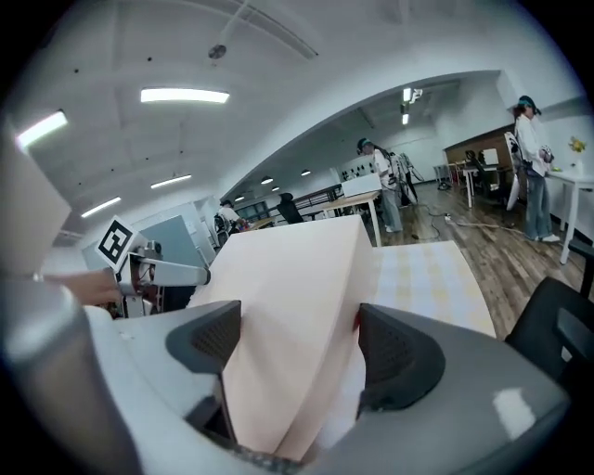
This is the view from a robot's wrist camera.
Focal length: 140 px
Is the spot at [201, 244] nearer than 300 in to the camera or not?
Yes.
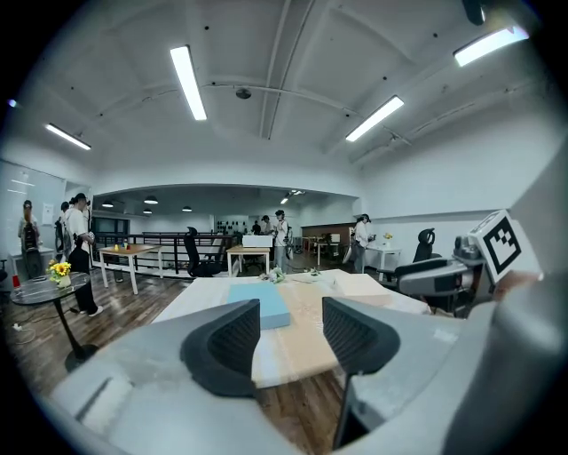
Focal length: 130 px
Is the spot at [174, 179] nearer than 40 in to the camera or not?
No.
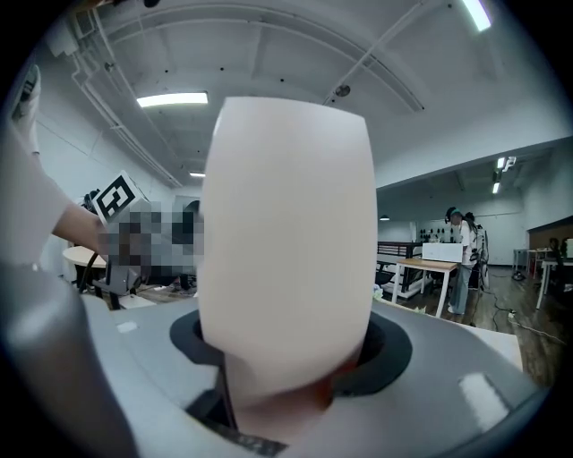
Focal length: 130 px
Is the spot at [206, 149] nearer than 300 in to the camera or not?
Yes.
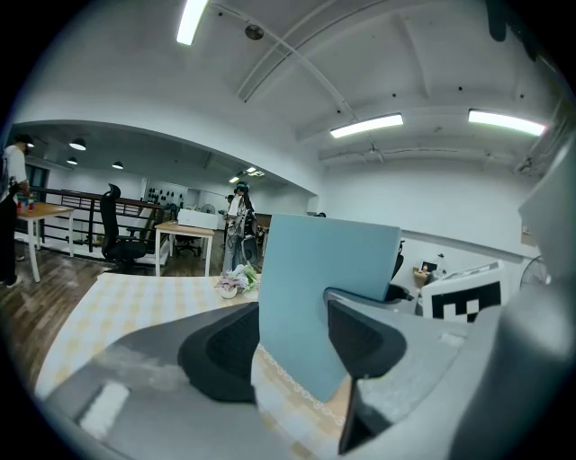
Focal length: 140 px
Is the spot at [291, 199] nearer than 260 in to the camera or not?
Yes.
